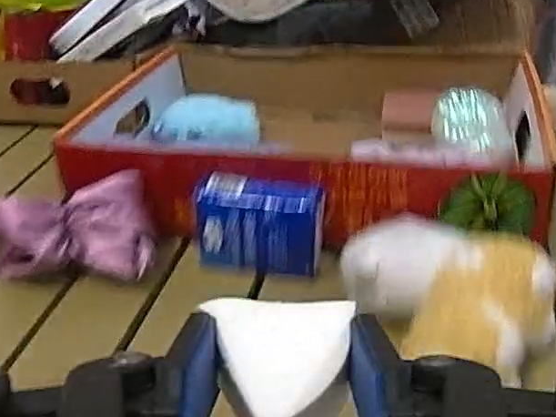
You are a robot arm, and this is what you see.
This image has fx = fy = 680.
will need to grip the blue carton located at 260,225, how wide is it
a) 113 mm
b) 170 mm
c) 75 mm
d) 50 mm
c
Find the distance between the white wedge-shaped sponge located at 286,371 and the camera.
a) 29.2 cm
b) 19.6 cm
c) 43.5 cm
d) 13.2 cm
d
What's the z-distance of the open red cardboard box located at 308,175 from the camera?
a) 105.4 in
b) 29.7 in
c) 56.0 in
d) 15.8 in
d
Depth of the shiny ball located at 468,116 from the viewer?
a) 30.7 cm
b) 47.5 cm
b
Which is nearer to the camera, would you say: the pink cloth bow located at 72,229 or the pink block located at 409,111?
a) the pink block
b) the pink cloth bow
b
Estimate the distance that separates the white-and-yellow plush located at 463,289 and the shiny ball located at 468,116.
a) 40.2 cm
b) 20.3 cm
b
